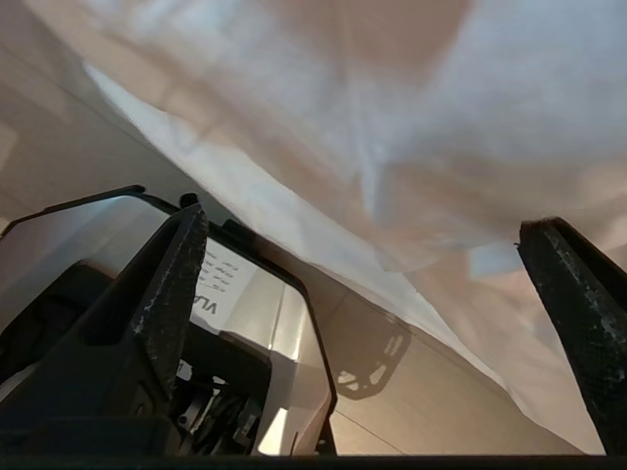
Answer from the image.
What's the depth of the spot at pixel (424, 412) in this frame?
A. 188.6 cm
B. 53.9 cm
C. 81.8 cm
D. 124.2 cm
C
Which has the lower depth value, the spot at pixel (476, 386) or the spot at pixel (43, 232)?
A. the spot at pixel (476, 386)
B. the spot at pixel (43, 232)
B
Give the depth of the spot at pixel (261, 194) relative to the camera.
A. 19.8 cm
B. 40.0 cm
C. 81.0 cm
B
